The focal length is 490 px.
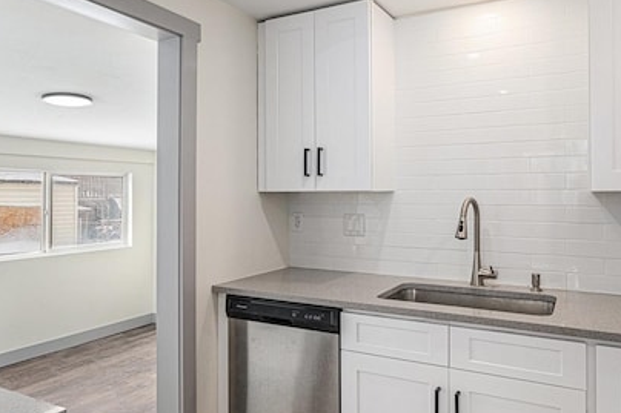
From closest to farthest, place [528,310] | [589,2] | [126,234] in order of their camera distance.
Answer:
[589,2], [528,310], [126,234]

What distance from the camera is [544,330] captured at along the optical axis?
1.66m

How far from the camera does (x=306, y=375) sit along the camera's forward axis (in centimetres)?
225

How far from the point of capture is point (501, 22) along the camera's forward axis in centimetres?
237

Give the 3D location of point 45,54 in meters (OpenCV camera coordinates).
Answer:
(-1.45, -0.84, 2.79)

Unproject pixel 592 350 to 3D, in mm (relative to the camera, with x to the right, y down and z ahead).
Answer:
(981, 501, 1613)

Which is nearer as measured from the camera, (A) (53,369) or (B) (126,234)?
(A) (53,369)

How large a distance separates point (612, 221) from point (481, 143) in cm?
72

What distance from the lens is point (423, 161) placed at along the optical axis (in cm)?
262

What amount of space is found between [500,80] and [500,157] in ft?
1.28

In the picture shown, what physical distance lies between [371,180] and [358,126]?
0.28m

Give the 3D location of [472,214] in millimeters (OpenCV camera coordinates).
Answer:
(850, 39, 2465)

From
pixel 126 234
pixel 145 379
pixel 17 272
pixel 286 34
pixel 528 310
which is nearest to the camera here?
pixel 528 310

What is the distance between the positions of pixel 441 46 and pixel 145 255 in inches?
196

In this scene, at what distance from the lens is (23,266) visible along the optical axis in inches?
201

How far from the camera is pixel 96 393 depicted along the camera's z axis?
3.81 metres

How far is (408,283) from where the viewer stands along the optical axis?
8.26ft

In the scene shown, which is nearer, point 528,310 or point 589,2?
point 589,2

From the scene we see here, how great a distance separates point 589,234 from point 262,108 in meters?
1.83

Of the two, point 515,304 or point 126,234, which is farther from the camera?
point 126,234

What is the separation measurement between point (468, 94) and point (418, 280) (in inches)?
40.4

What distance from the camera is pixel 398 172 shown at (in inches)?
106

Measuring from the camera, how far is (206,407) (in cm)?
248
